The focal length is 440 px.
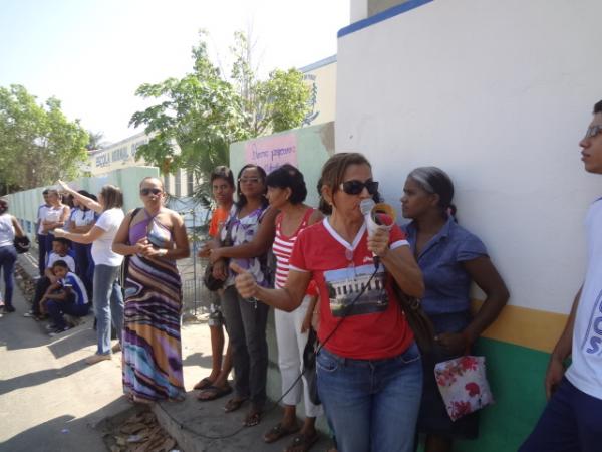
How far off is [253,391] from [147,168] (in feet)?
16.8

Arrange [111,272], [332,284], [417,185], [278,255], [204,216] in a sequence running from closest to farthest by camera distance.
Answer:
[332,284], [417,185], [278,255], [111,272], [204,216]

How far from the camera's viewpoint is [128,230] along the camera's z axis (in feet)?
12.3

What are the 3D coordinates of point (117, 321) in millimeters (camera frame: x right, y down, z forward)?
(-2119, 1109, 5129)

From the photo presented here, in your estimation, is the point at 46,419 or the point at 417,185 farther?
the point at 46,419

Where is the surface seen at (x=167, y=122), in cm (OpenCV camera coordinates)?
(-200, -155, 662)

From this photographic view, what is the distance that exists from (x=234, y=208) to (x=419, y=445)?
2067mm

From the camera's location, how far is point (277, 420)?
3.43 meters

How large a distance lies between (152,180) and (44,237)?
236 inches

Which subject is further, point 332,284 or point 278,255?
point 278,255

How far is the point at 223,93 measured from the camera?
22.2 feet

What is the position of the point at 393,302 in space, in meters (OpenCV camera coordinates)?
(0.40, 0.33, 1.92)

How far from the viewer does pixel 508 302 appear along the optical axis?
227 cm

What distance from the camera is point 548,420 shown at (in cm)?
172

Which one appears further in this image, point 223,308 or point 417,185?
point 223,308

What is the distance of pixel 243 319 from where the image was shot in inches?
129

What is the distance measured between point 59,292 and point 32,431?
321cm

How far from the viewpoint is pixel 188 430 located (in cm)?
337

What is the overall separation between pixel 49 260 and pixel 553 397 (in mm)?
7008

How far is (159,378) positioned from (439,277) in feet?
8.82

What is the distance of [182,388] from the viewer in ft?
12.8

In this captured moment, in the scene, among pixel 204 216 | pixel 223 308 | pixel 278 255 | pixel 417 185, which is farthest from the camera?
pixel 204 216

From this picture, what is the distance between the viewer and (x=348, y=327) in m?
1.88
